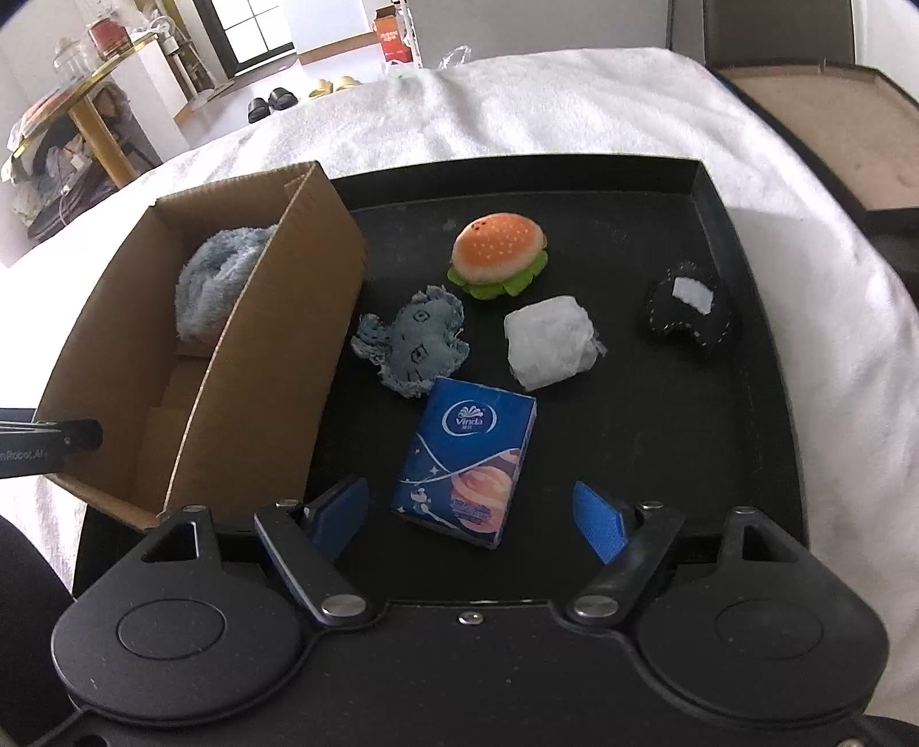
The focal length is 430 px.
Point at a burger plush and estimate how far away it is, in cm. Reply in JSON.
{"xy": [499, 253], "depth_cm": 21.3}
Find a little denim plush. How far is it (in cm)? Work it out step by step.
Position in the image: (423, 346)
Edges: (374, 363), (462, 324)
Apparent size = √((462 − 374)² + (363 − 324)²) = 96 px
Real size ≈ 5.0 cm
Distance from the camera = focal length × real size ÷ apparent size = 430 × 5.0 ÷ 96 = 22.4 cm
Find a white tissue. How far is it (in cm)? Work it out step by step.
Position in the image: (553, 343)
Edges: (508, 357), (592, 324)
Apparent size = √((592 − 508)² + (357 − 324)²) = 90 px
Real size ≈ 4.1 cm
Distance from the camera = focal length × real size ÷ apparent size = 430 × 4.1 ÷ 90 = 19.6 cm
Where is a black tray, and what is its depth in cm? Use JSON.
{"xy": [684, 431], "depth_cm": 17.9}
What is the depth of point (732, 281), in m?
0.21
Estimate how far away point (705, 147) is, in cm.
28.7
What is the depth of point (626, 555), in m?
0.07
